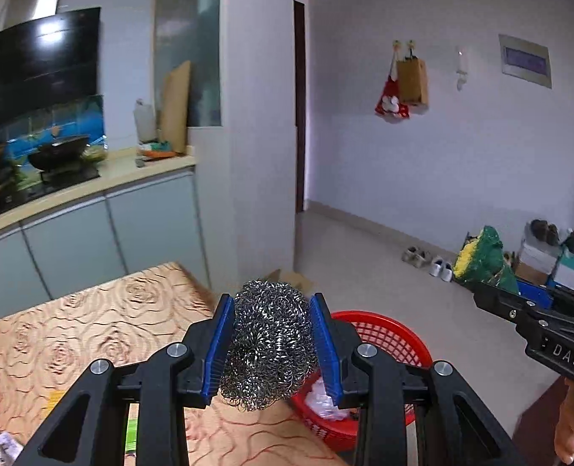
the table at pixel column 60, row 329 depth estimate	28.3 cm
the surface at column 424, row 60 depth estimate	131.2 cm
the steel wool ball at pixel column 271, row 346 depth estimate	10.7 cm
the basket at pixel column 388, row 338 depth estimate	36.5 cm
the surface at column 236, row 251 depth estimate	98.1 cm
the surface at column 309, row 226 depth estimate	223.0 cm
